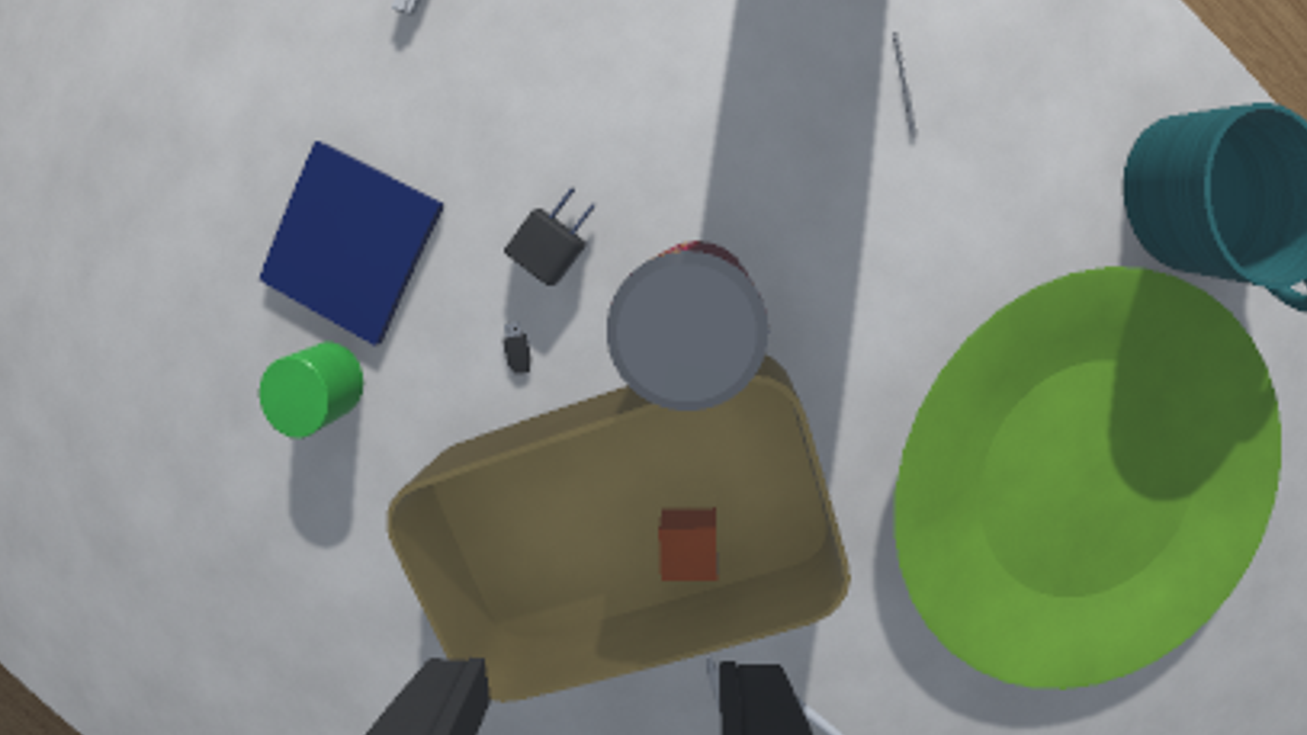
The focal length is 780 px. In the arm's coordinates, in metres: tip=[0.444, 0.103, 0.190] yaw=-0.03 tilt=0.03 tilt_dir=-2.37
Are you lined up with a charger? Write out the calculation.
Charger: at (547, 245)
Spot straight below the gripper: (683, 351)
Offset right in the picture: about -0.062 m
Offset up in the picture: about 0.054 m
Picture right, in the arm's axes = (cos(yaw), sin(yaw)) = (cos(-0.03), sin(-0.03)) = (1.000, -0.030)
Picture up, in the arm's axes = (-sin(yaw), cos(yaw)) = (0.030, 1.000)
Move = offset right * picture right + offset up * picture up = -0.062 * (1.000, -0.030) + 0.054 * (0.030, 1.000) = (-0.060, 0.056) m
New position = tip + move = (0.444, 0.103) + (-0.060, 0.056) = (0.384, 0.159) m
Distance to move = sqrt((-0.060)^2 + 0.056^2) = 0.082 m
Lined up (within 0.02 m)? 0.082 >= 0.02, so no
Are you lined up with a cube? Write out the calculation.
Cube: at (688, 544)
Spot straight below the gripper: (683, 351)
Offset right in the picture: about 0.004 m
Offset up in the picture: about -0.090 m
Picture right, in the arm's axes = (cos(yaw), sin(yaw)) = (cos(-0.03), sin(-0.03)) = (1.000, -0.030)
Picture up, in the arm's axes = (-sin(yaw), cos(yaw)) = (0.030, 1.000)
Move = offset right * picture right + offset up * picture up = 0.004 * (1.000, -0.030) + (-0.090) * (0.030, 1.000) = (0.001, -0.090) m
New position = tip + move = (0.444, 0.103) + (0.001, -0.090) = (0.445, 0.013) m
Distance to move = sqrt(0.001^2 + (-0.090)^2) = 0.090 m
Lined up (within 0.02 m)? 0.090 >= 0.02, so no
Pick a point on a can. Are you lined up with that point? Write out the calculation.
Can: at (688, 328)
Spot straight below the gripper: (683, 351)
Offset right in the picture: about 0.008 m
Offset up in the picture: about 0.029 m
Picture right, in the arm's axes = (cos(yaw), sin(yaw)) = (cos(-0.03), sin(-0.03)) = (1.000, -0.030)
Picture up, in the arm's axes = (-sin(yaw), cos(yaw)) = (0.030, 1.000)
Move = offset right * picture right + offset up * picture up = 0.008 * (1.000, -0.030) + 0.029 * (0.030, 1.000) = (0.009, 0.029) m
New position = tip + move = (0.444, 0.103) + (0.009, 0.029) = (0.453, 0.132) m
Distance to move = sqrt(0.009^2 + 0.029^2) = 0.030 m
Lined up (within 0.02 m)? 0.030 >= 0.02, so no
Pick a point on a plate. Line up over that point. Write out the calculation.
Plate: at (1087, 479)
Spot straight below the gripper: (683, 351)
Offset right in the picture: about 0.223 m
Offset up in the picture: about -0.064 m
Picture right, in the arm's axes = (cos(yaw), sin(yaw)) = (cos(-0.03), sin(-0.03)) = (1.000, -0.030)
Picture up, in the arm's axes = (-sin(yaw), cos(yaw)) = (0.030, 1.000)
Move = offset right * picture right + offset up * picture up = 0.223 * (1.000, -0.030) + (-0.064) * (0.030, 1.000) = (0.221, -0.071) m
New position = tip + move = (0.444, 0.103) + (0.221, -0.071) = (0.665, 0.032) m
Distance to move = sqrt(0.221^2 + (-0.071)^2) = 0.232 m
Lined up before moving (within 0.02 m)? 0.232 >= 0.02, so no
